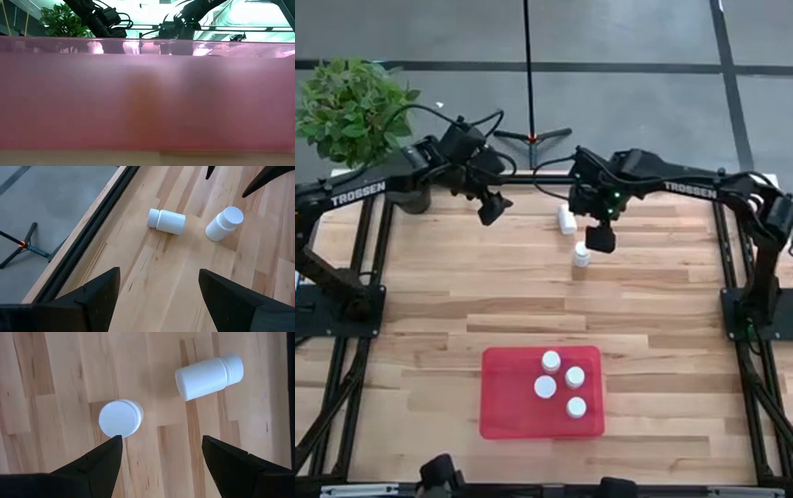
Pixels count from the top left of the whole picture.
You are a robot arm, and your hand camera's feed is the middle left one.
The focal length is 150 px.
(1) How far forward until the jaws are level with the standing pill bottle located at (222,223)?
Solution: 16 centimetres
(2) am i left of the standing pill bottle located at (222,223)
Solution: yep
